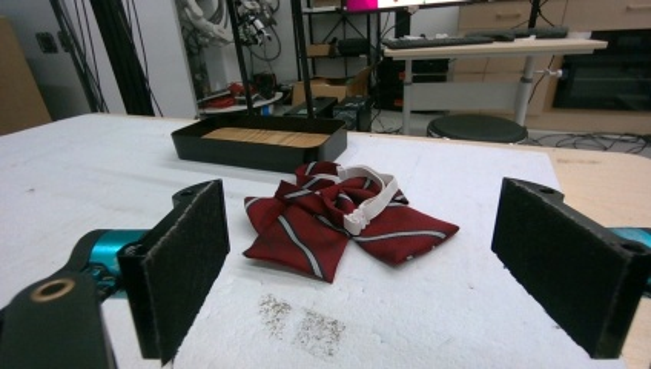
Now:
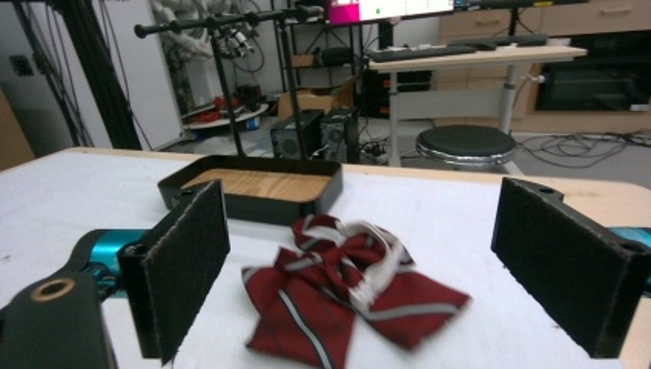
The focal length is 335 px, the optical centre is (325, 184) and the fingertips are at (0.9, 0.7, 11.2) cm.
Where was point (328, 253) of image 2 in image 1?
[327, 189]
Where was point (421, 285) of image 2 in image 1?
[412, 217]
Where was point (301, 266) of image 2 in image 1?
[300, 194]
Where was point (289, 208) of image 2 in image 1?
[294, 158]
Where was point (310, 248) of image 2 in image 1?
[311, 186]
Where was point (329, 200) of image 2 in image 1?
[333, 153]
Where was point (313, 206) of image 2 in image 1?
[317, 154]
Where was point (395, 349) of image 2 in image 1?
[383, 266]
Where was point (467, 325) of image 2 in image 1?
[453, 250]
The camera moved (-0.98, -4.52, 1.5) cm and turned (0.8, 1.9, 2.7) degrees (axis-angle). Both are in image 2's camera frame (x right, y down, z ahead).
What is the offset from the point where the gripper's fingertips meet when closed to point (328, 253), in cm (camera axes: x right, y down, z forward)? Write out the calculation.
Same point in image 1: (327, 189)
Lens distortion: small
Corrected for the turn = (327, 189) rotated by (-0.8, -1.9, -2.7) degrees = (316, 194)
Shift in y = 194 - 253 = -59 px
Pixels from centre = 194 - 184 = 10 px
Depth = (focal length * move down - pixels from centre * move ahead) / shift = (335 * (-4.52) - 10 * 1.5) / (-59) = (-1514.2 - 15) / (-59) = -1529.2 / (-59) = 25.9 cm
Right of the camera = (x - centre x) * depth / focal length = (328 - 325) * 25.9 / 335 = 0.2 cm
Down from the camera = (y - centre y) * depth / focal length = (253 - 184) * 25.9 / 335 = 5.3 cm
From the fingertips = (right, down, depth) - fingertips = (0.2, 5.3, 25.9) - (0.9, 0.7, 11.2) = (-0.7, 4.6, 14.7) cm
Between the fingers? no
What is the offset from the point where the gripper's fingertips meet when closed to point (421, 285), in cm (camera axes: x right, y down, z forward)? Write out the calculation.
Same point in image 1: (412, 217)
Lens distortion: small
Corrected for the turn = (412, 217) rotated by (-0.8, -1.9, -2.7) degrees = (402, 218)
Shift in y = 218 - 285 = -67 px
Pixels from centre = 218 - 184 = 34 px
Depth = (focal length * move down - pixels from centre * move ahead) / shift = (335 * (-4.52) - 34 * 1.5) / (-67) = (-1514.2 - 51) / (-67) = -1565.2 / (-67) = 23.4 cm
Right of the camera = (x - centre x) * depth / focal length = (421 - 325) * 23.4 / 335 = 6.7 cm
Down from the camera = (y - centre y) * depth / focal length = (285 - 184) * 23.4 / 335 = 7.1 cm
From the fingertips = (right, down, depth) - fingertips = (6.7, 7.1, 23.4) - (0.9, 0.7, 11.2) = (5.8, 6.4, 12.2) cm
Between the fingers? no
